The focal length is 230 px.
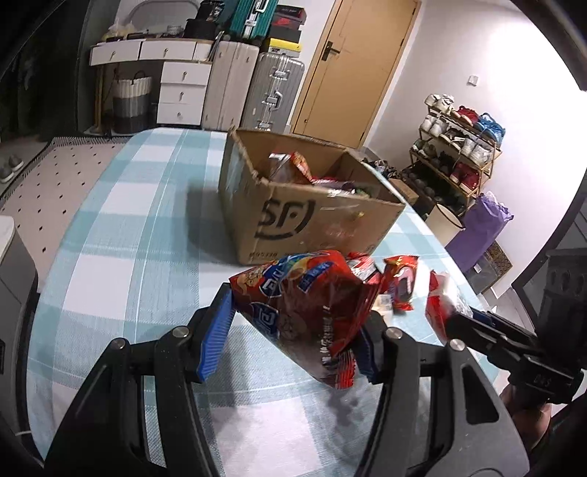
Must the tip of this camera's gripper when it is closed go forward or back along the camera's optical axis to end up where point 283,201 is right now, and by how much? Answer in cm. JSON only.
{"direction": "forward", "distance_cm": 7.9}

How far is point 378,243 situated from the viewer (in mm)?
315

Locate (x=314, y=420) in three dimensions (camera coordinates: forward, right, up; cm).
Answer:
(14.7, 2.3, -16.9)

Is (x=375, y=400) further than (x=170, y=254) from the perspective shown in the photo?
No

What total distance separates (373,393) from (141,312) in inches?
9.73

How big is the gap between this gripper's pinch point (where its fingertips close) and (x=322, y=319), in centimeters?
4.7

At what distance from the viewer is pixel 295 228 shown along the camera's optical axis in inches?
9.44

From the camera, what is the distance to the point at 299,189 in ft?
0.679

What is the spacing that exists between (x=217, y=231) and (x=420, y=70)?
2851 mm

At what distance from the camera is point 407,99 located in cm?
201.9

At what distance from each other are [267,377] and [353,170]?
12.56 inches

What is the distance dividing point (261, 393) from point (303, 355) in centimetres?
10.9

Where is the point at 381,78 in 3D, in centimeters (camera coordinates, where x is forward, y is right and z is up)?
(206.9, 110.3, 181.3)

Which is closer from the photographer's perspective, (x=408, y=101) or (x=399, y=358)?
(x=399, y=358)

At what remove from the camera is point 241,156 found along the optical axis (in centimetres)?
23.5

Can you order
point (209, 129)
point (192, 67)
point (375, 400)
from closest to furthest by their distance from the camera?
point (375, 400) < point (192, 67) < point (209, 129)

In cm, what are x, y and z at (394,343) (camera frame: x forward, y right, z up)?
(6.9, 3.9, -4.1)

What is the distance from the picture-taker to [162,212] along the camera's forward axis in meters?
0.277

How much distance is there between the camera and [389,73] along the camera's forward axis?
6.661ft

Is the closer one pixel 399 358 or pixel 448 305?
pixel 399 358

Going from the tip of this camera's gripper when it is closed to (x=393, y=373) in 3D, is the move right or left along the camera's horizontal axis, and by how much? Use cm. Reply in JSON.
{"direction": "right", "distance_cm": 3.4}

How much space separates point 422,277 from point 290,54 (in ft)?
5.930

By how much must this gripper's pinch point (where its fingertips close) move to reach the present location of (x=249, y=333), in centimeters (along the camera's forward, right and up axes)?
(6.8, -3.7, -6.3)

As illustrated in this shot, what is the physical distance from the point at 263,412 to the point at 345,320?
141mm

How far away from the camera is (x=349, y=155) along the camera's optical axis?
36.7 cm

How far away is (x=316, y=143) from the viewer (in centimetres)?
35.0

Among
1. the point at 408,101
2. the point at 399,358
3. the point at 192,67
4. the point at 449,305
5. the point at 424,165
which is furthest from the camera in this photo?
the point at 408,101
